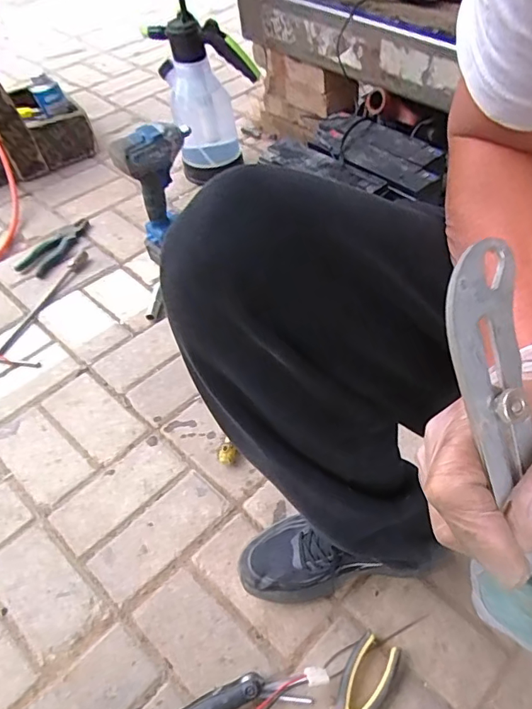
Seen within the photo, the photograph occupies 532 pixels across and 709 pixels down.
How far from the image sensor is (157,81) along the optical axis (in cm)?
162.3

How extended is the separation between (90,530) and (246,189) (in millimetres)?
573

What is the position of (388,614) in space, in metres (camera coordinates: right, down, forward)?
(0.153, 0.327, 0.533)

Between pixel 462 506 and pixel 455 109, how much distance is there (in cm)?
30.2

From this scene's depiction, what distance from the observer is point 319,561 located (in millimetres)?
523

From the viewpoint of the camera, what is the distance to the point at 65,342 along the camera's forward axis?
938 mm

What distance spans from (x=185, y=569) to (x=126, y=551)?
0.090m

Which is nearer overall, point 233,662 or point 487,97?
point 487,97

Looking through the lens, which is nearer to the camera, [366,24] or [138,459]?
[138,459]

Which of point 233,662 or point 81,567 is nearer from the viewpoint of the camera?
point 233,662

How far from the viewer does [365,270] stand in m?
0.287

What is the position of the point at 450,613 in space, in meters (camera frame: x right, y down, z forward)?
(0.232, 0.328, 0.525)

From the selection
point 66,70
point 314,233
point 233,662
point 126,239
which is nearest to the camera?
point 314,233

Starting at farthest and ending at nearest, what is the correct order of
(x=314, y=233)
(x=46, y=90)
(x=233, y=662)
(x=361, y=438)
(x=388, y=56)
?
(x=46, y=90)
(x=388, y=56)
(x=233, y=662)
(x=361, y=438)
(x=314, y=233)

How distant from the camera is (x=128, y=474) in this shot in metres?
0.734

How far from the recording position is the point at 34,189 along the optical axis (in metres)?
1.288

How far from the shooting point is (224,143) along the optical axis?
1253mm

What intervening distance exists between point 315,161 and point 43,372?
613mm

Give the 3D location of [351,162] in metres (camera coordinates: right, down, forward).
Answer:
(0.162, -0.332, 0.897)

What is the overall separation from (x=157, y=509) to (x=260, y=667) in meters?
0.265

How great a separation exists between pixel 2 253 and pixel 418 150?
34.44 inches

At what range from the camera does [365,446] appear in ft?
1.221

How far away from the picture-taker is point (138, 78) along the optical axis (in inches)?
64.16
